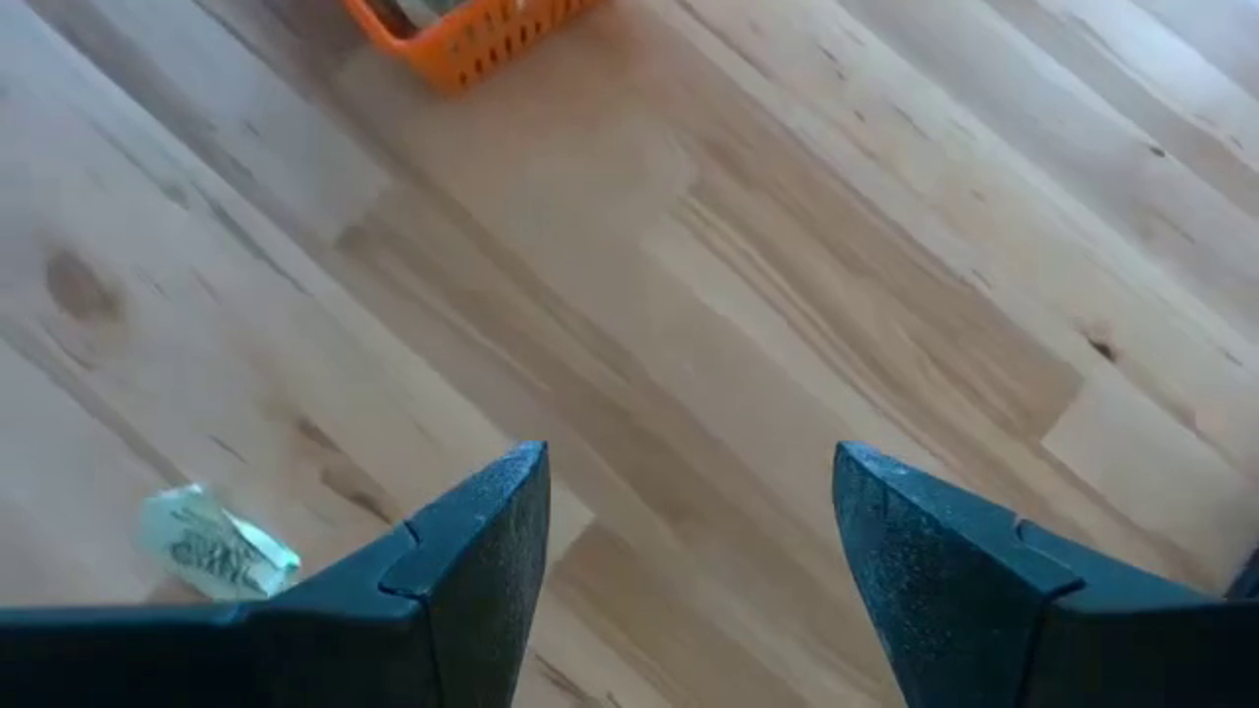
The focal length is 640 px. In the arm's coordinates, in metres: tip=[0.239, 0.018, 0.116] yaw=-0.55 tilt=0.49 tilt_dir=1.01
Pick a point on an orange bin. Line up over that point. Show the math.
Orange bin: at (486, 30)
Where the gripper would land: (668, 451)
Offset right in the image ≈ -0.063 m
Offset up in the image ≈ 0.142 m
Image right, in the arm's axes = (cos(yaw), sin(yaw)) = (cos(-0.55), sin(-0.55)) = (0.853, -0.523)
Image up, in the arm's axes = (-sin(yaw), cos(yaw)) = (0.523, 0.853)
Move = offset right × image right + offset up × image up = -0.063 × (0.853, -0.523) + 0.142 × (0.523, 0.853) = (0.021, 0.154) m
Target = tip + move = (0.239, 0.018) + (0.021, 0.154) = (0.260, 0.172) m
Length of the move = √(0.021² + 0.154²) = 0.155 m
Lined up already (within 0.02 m)? 0.155 ≥ 0.02, so no
